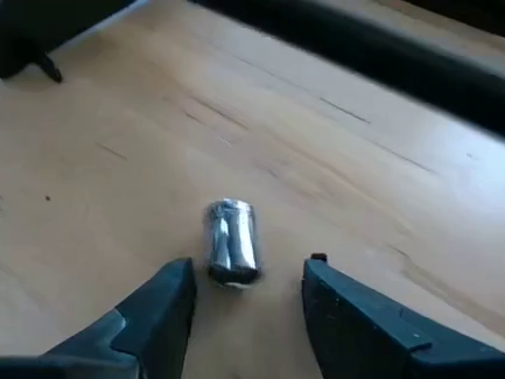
Along the camera's viewing axis, the socket at (230, 243) is 10.5 cm out.
A grasp on the socket at (230, 243) requires a jaw opening of about 1.5 cm.
